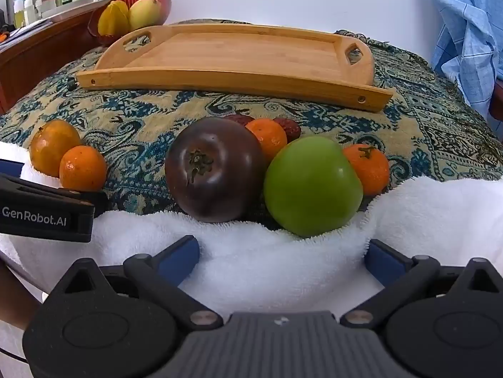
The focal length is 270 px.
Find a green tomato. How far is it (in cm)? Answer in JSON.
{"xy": [312, 186], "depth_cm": 13.6}
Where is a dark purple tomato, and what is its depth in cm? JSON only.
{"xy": [215, 166], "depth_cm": 14.4}
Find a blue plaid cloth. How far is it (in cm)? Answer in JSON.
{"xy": [477, 46], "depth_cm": 41.1}
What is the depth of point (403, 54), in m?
0.515
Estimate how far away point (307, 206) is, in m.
0.138
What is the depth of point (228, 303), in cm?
11.5
